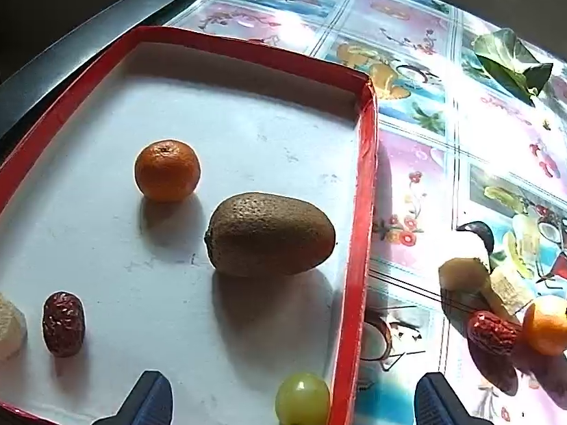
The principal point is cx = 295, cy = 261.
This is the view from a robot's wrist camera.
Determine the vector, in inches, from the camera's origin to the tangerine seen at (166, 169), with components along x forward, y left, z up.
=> (8.1, 2.6, 2.0)
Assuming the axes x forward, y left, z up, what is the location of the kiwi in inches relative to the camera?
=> (7.1, 0.6, 0.5)
